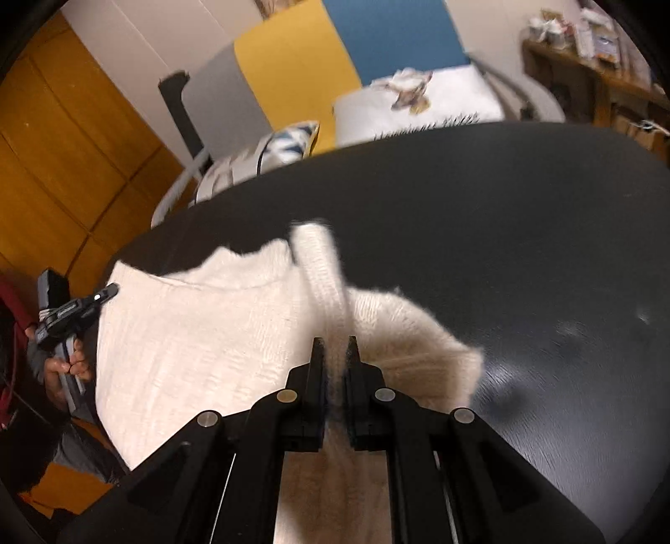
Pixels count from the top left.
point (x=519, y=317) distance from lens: 13 centimetres
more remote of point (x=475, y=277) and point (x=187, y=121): point (x=187, y=121)
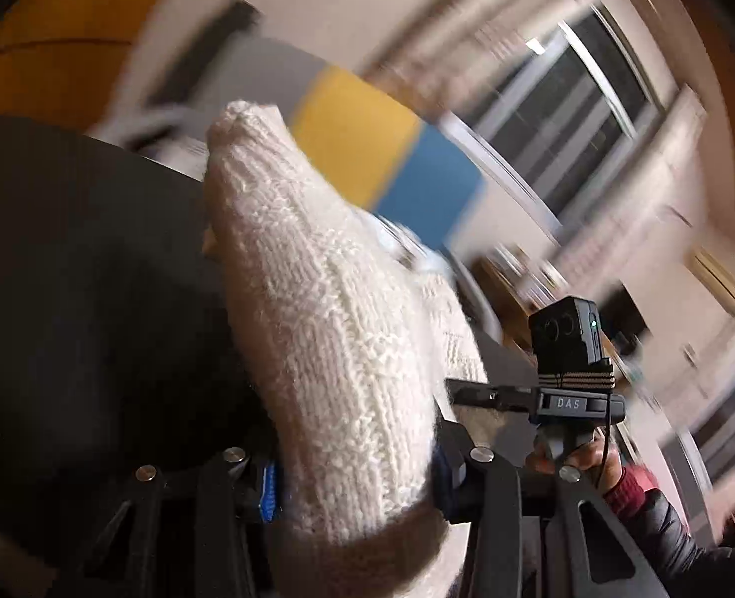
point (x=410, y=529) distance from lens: 7 centimetres
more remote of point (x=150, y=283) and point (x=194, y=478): point (x=150, y=283)
